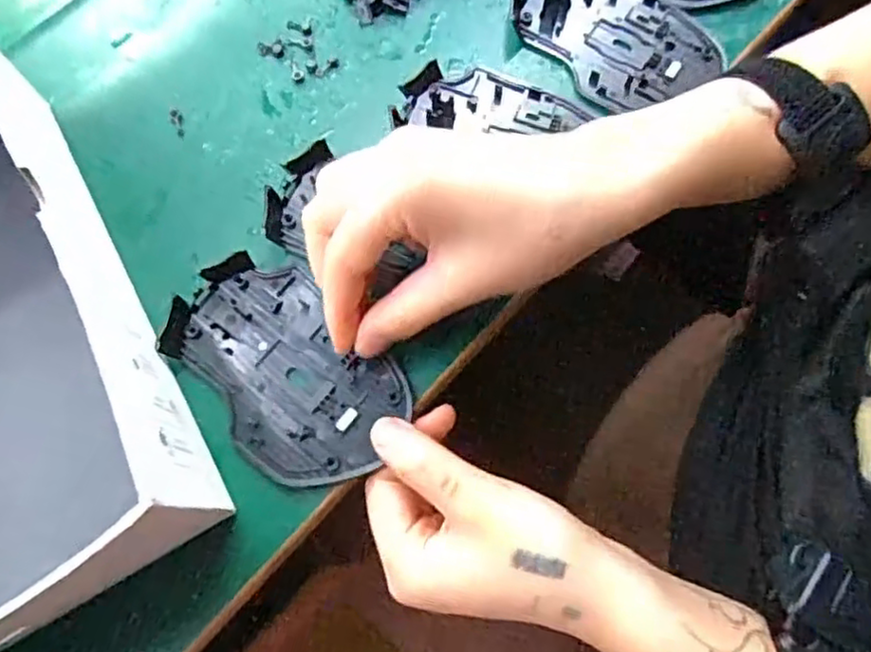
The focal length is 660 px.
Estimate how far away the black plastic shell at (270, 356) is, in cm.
29.4
